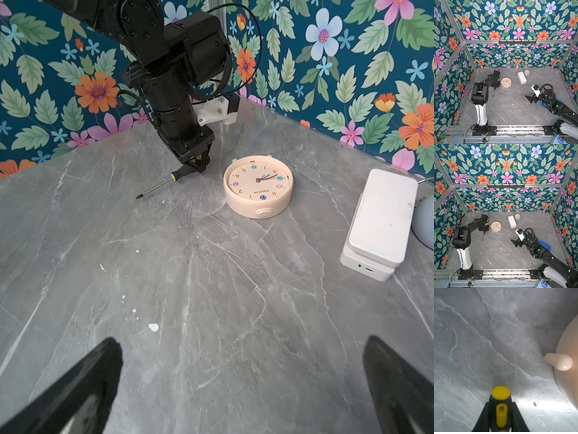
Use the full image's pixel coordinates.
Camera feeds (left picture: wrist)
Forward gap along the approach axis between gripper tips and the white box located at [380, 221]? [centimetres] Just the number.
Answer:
22
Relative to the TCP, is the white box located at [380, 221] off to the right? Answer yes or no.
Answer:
yes
